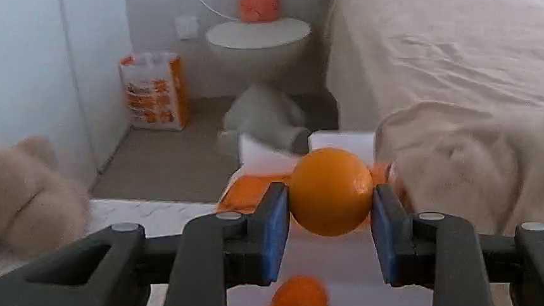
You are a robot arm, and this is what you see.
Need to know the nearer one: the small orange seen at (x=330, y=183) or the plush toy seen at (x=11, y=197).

Of the two, the small orange seen at (x=330, y=183) and the plush toy seen at (x=11, y=197), the one nearest the camera is the small orange.

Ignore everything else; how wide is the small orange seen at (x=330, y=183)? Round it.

To grasp the small orange seen at (x=330, y=183), the gripper must open about 2 cm.

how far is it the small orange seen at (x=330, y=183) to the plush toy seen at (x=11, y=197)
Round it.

A straight line from the small orange seen at (x=330, y=183) to the plush toy seen at (x=11, y=197) would be 36 cm long.

